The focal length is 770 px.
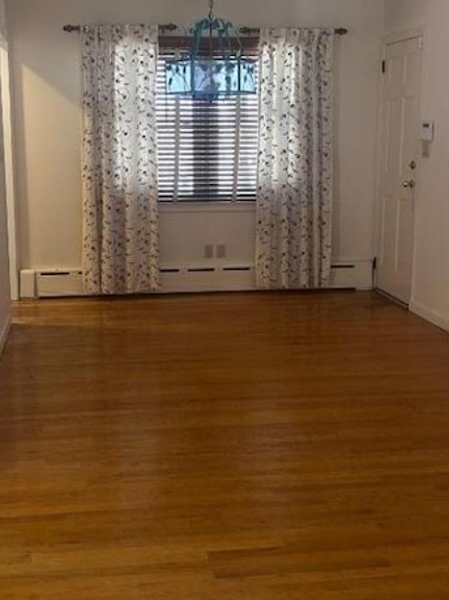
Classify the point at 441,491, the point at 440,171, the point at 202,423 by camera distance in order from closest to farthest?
the point at 441,491 < the point at 202,423 < the point at 440,171

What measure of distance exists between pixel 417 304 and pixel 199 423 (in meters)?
2.67

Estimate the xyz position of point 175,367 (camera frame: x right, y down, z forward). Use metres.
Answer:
(-0.29, 0.40, 4.60)

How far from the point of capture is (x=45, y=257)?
6.29 meters

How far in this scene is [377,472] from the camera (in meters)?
3.26

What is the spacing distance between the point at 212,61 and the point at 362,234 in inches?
95.0

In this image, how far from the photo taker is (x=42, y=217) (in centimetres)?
621

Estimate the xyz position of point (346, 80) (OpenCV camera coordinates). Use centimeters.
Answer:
(102, -184, 644)

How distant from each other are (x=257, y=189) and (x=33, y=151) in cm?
185

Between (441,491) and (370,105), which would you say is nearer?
(441,491)

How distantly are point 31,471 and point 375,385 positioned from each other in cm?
196

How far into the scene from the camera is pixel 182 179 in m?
6.36

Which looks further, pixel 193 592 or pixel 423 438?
pixel 423 438

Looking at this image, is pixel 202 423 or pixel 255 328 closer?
pixel 202 423

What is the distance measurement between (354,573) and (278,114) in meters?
4.41

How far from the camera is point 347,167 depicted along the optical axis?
660 cm

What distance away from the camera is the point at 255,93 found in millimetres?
5907

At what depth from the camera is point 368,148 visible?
259 inches

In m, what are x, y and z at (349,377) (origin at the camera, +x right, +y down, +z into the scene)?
(0.70, 0.44, 4.43)

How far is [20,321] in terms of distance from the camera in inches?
221

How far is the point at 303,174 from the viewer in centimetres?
639

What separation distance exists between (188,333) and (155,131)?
1809 mm

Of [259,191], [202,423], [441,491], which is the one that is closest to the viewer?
[441,491]
